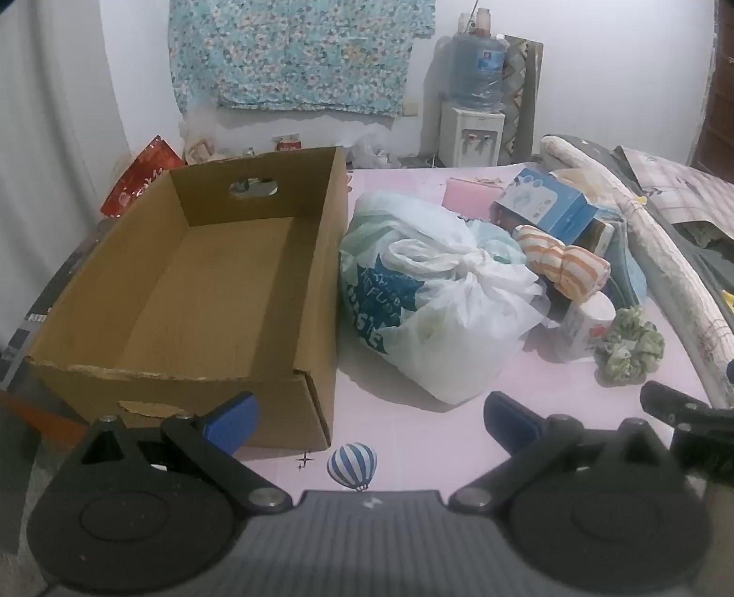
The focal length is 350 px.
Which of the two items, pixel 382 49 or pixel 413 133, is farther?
pixel 413 133

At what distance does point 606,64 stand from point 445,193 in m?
2.02

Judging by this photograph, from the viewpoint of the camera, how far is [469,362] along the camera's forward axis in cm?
27.7

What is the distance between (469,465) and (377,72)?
1808 mm

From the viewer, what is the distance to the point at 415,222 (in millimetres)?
284

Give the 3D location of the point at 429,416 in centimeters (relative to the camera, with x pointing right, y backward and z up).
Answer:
(5.3, -28.3, -9.9)

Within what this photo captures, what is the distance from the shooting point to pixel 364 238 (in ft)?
1.06

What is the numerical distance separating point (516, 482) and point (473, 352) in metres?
0.22

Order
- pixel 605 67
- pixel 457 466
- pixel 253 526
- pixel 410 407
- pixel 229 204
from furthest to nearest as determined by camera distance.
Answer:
pixel 605 67 → pixel 229 204 → pixel 410 407 → pixel 457 466 → pixel 253 526

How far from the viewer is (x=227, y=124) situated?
1.62 m

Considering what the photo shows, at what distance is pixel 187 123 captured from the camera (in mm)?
1557

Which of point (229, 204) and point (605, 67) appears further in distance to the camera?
point (605, 67)

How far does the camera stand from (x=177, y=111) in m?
1.48

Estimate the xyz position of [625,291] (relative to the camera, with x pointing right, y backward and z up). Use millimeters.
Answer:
(290, -319, 11)

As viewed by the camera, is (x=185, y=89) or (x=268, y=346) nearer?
(x=268, y=346)

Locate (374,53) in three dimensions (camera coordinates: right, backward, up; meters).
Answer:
(0.035, -1.455, 1.227)

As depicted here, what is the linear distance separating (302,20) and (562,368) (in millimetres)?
1816

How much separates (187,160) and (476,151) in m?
1.49

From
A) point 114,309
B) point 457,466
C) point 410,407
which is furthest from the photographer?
point 114,309

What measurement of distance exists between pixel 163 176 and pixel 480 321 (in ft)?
1.65

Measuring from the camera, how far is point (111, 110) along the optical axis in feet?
3.23

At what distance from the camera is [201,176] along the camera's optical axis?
0.50 m

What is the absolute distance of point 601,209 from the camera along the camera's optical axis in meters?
0.36
